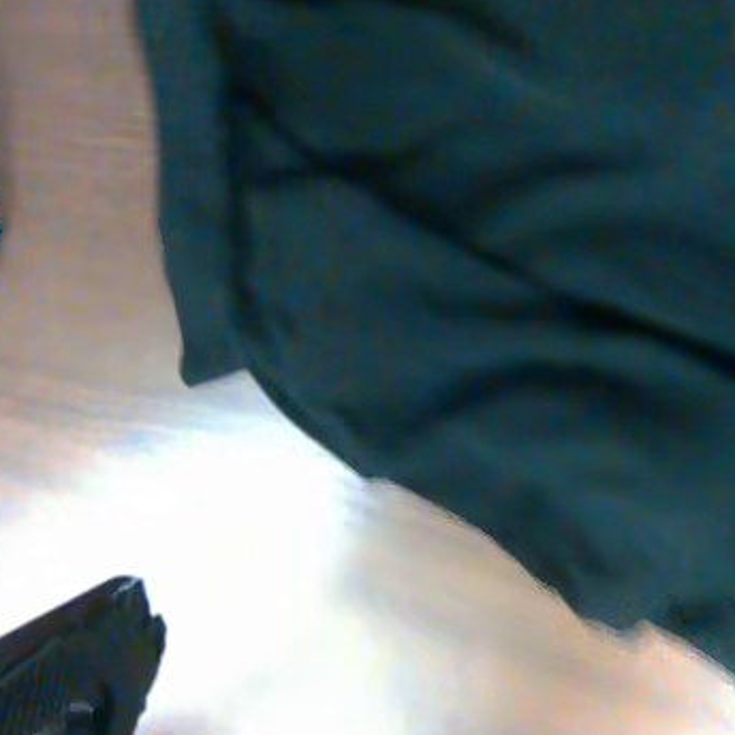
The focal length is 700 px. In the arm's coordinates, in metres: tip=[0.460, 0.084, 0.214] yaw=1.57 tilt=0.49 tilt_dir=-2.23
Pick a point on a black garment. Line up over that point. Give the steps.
Black garment: pixel (554, 266)
Going straight down, the gripper lands at: (676, 383)
Offset right in the picture ~ -0.055 m
Offset up in the picture ~ 0.048 m
Picture right, in the arm's axes = (cos(yaw), sin(yaw)) = (cos(1.57), sin(1.57)) = (0.001, 1.000)
Picture up, in the arm's axes = (-sin(yaw), cos(yaw)) = (-1.000, 0.001)
Move = offset right * picture right + offset up * picture up = -0.055 * (0.001, 1.000) + 0.048 * (-1.000, 0.001) = (-0.048, -0.055) m
Goal = tip + move = (0.460, 0.084) + (-0.048, -0.055) = (0.412, 0.029) m
Length of the move = sqrt((-0.048)**2 + (-0.055)**2) = 0.073 m
Lined up already (within 0.02 m)? 0.073 >= 0.02, so no
